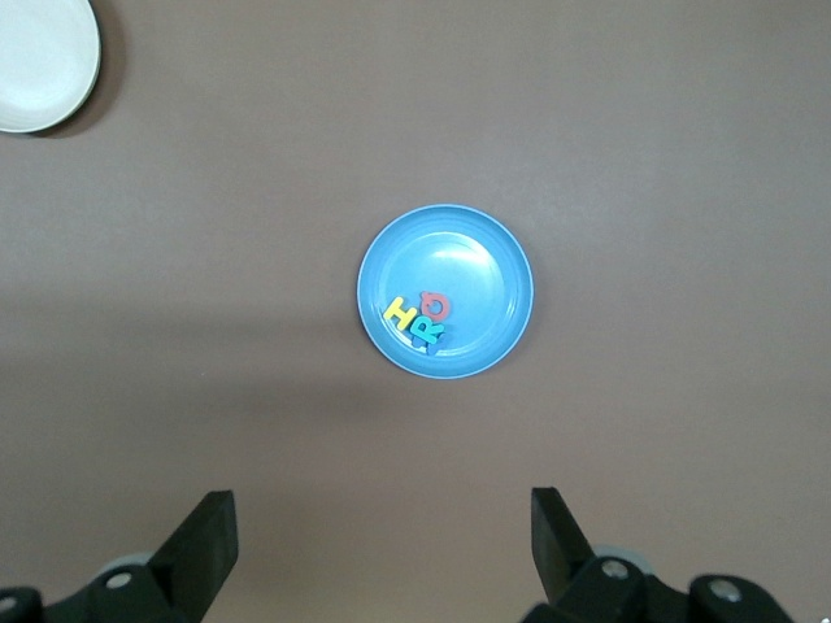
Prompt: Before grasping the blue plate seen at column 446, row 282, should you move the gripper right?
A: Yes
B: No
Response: A

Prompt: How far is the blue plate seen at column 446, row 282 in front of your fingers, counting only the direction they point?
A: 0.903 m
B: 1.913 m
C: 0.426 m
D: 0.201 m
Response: C

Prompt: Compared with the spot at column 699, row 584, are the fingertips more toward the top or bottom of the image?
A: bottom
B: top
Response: B

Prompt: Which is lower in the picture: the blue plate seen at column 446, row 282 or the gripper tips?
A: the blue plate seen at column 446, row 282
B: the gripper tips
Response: B

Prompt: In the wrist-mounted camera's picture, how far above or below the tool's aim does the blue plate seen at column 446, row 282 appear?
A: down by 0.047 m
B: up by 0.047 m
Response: B

